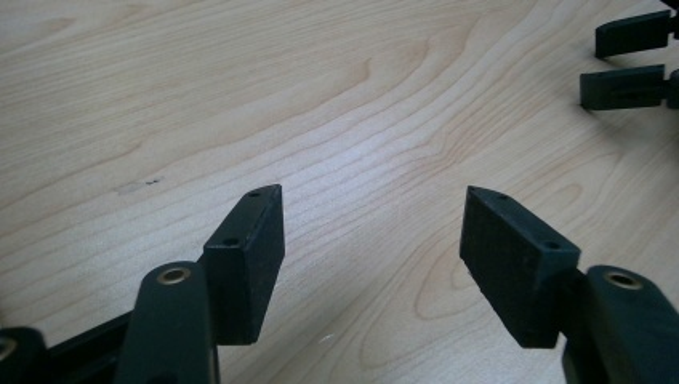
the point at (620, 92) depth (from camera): 8.0 inches.
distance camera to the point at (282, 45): 8.0 inches.
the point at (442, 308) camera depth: 5.7 inches.
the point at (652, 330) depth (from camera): 2.1 inches.
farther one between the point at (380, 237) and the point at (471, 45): The point at (471, 45).
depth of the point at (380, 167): 6.8 inches.
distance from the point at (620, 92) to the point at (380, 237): 6.9 inches.
